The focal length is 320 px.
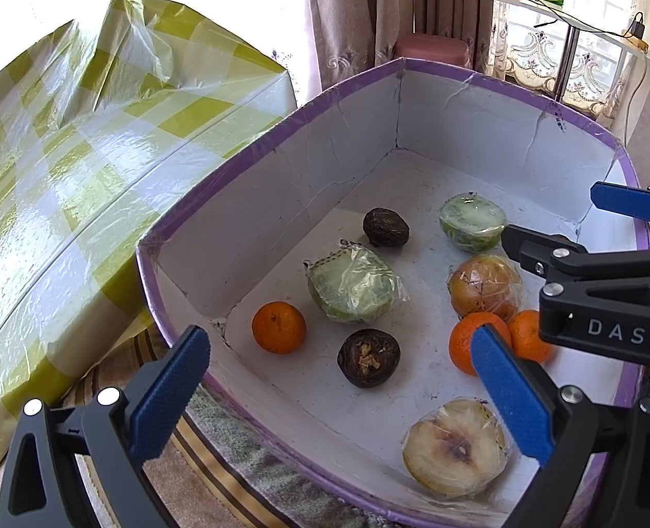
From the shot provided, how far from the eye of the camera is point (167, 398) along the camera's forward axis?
0.08m

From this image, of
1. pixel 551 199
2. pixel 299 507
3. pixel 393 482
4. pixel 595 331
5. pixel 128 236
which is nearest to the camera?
pixel 595 331

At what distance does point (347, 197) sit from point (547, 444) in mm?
289

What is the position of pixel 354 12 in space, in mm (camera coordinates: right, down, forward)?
(84, -783, 768)

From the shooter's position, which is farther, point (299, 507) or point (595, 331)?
point (299, 507)

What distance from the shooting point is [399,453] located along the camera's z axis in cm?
18.0

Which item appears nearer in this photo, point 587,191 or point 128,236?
point 128,236

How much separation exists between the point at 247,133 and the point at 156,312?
14.5cm

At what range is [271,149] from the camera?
0.21 m

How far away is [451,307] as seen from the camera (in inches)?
9.37

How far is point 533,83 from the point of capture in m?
1.23

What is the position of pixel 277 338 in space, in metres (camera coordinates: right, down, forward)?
(-0.032, 0.051, 0.211)

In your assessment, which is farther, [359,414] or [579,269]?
[359,414]

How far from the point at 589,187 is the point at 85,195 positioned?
456 mm

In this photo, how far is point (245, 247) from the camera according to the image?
0.23 m

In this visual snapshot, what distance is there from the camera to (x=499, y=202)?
0.29 m

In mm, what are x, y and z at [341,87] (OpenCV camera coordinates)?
(12, -146, 236)

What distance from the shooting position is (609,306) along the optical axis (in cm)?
7.0

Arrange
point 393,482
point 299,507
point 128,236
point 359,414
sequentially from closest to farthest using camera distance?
1. point 299,507
2. point 393,482
3. point 128,236
4. point 359,414

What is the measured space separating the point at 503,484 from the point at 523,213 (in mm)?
255

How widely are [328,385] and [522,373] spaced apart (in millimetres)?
162

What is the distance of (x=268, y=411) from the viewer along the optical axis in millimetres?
138

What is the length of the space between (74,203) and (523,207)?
0.42 metres
